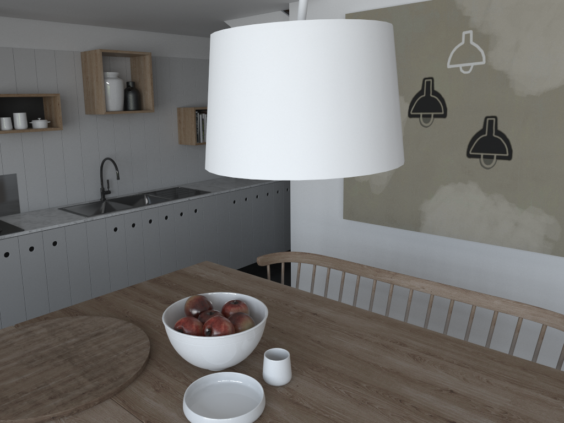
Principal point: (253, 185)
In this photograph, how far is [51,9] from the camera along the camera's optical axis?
3.19 m

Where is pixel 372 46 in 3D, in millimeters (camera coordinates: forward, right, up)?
(922, 224, 263)

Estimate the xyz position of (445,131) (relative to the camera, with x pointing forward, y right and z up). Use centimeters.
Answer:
(251, 99, 28)

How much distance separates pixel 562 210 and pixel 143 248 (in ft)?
9.07

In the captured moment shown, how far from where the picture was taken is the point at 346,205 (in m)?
3.00

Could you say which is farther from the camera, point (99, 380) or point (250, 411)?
point (99, 380)

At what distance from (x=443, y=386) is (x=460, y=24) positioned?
1775 mm

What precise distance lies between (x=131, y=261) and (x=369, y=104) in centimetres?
309

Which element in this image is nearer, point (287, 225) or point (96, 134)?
point (96, 134)

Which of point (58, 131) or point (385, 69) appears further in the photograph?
point (58, 131)

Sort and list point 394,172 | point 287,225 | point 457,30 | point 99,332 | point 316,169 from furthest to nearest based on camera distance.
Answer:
point 287,225 > point 394,172 > point 457,30 > point 99,332 > point 316,169

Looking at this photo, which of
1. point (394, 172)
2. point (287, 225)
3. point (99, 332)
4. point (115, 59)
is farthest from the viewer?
point (287, 225)

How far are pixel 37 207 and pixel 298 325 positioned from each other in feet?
8.85

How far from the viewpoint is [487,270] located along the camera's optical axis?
8.28 feet

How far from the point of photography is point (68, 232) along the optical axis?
10.8 ft

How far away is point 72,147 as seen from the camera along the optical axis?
386 centimetres

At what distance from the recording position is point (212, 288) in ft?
6.79

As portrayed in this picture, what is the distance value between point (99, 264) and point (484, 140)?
8.59 ft

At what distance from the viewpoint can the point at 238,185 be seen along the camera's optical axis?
4564 mm

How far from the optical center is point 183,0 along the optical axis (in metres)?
3.00

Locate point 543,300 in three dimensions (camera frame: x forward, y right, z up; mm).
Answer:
(2362, 1406, -558)

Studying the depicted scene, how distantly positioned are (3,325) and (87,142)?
5.03 ft

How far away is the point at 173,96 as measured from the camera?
4521 mm
